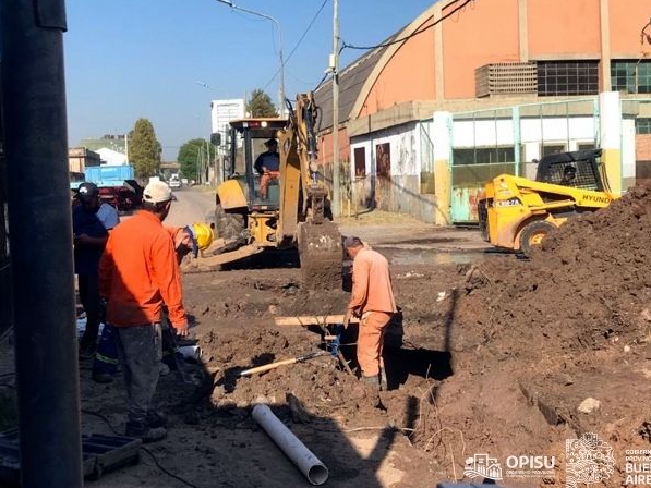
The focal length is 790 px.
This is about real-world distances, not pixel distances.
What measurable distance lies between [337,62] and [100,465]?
943 inches

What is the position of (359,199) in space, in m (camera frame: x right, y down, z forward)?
(1.53, -1.99, 35.77)

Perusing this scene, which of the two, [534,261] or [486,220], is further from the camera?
[486,220]

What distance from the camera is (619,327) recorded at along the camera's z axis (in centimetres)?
817

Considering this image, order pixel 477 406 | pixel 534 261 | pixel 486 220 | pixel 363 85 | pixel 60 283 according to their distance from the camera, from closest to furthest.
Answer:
1. pixel 60 283
2. pixel 477 406
3. pixel 534 261
4. pixel 486 220
5. pixel 363 85

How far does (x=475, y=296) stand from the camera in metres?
10.4

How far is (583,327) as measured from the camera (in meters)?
8.39

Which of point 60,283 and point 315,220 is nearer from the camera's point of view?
point 60,283

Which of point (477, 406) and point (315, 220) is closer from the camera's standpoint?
point (477, 406)

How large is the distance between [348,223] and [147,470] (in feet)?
76.8

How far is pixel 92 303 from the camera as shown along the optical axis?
814 centimetres

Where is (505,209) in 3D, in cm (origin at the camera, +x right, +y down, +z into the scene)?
(353, -67, 1547)

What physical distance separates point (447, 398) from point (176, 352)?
3.29 metres

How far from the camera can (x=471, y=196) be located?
82.7 ft

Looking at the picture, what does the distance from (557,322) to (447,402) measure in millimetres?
1512

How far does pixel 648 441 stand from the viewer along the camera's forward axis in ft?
18.6

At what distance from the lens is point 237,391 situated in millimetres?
7060

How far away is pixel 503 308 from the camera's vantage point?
9.72 meters

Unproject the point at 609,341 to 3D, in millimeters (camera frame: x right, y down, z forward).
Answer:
(2950, 1015, 8160)

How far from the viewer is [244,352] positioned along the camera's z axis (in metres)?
8.36

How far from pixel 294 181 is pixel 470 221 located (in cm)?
1283

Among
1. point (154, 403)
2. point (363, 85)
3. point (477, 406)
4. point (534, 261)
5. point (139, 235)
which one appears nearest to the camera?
point (139, 235)

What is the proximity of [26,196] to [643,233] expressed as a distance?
8559mm
